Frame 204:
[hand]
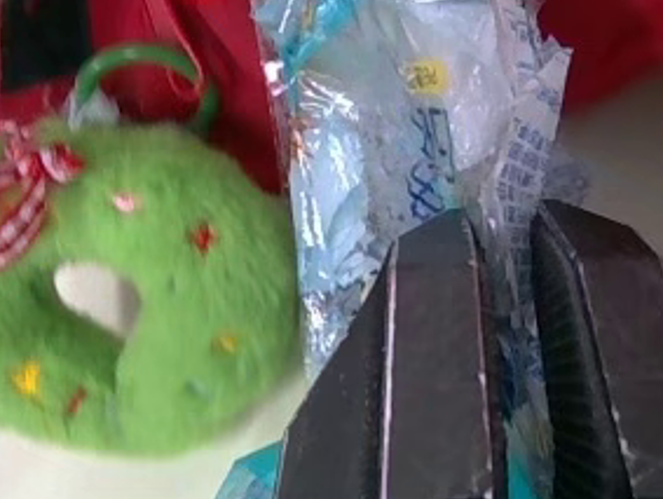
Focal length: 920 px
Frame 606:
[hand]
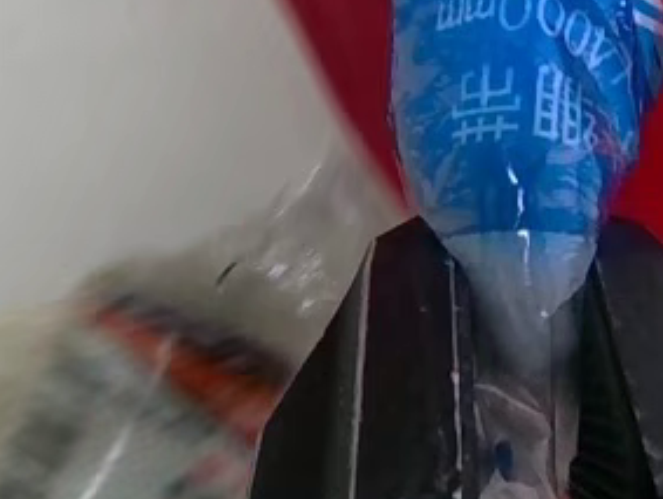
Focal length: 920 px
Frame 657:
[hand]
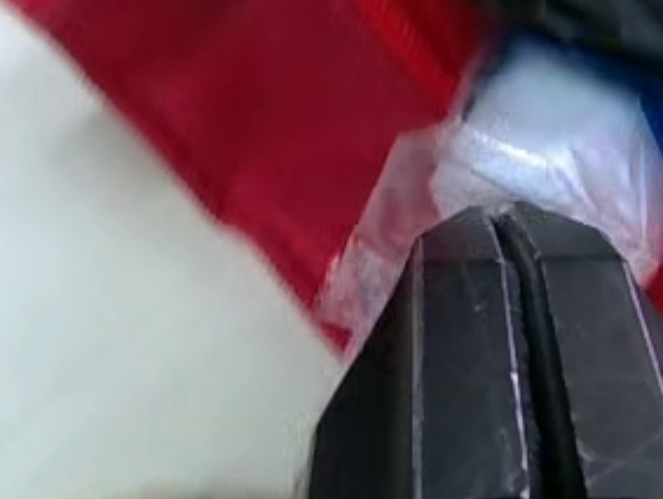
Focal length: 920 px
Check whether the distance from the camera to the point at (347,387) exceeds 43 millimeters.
yep
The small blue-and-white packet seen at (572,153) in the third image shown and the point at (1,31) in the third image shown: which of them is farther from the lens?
Probably the point at (1,31) in the third image shown.
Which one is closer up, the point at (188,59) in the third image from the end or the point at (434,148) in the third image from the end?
The point at (434,148) in the third image from the end is the nearer one.
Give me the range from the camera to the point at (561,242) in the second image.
The point at (561,242) in the second image sits about 72 millimeters away.
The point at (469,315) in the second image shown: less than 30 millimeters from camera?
nope
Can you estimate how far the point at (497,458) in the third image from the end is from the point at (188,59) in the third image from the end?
Around 115 millimeters, point to point.
